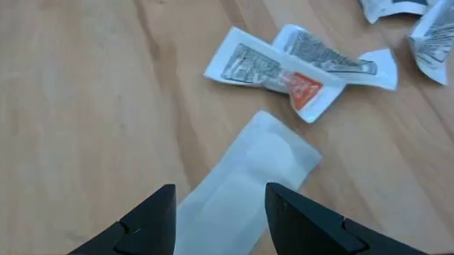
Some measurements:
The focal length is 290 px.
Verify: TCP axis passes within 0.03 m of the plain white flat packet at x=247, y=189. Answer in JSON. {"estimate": true}
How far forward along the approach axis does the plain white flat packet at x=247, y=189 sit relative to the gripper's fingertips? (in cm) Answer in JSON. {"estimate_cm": 1.4}
